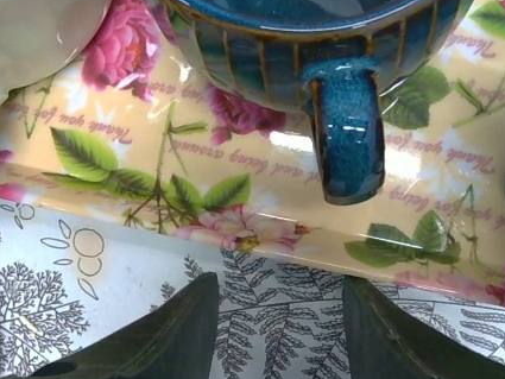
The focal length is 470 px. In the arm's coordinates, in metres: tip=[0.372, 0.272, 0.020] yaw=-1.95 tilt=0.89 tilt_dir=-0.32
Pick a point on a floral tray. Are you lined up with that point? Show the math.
Floral tray: pixel (84, 141)
Spot straight below the gripper: (281, 283)
Gap right in the image: about -0.065 m
Gap up in the image: about 0.046 m
Image right, in the arm's axes = (cos(yaw), sin(yaw)) = (cos(-1.95), sin(-1.95)) = (-0.370, -0.929)
Image up, in the arm's axes = (-sin(yaw), cos(yaw)) = (0.929, -0.370)
Move = gap right * image right + gap up * image up = -0.065 * (-0.370, -0.929) + 0.046 * (0.929, -0.370) = (0.067, 0.043) m
Target = tip + move = (0.372, 0.272) + (0.067, 0.043) = (0.439, 0.315) m
Distance to move = sqrt(0.067^2 + 0.043^2) = 0.080 m
Lined up (within 0.02 m)? 0.080 >= 0.02, so no
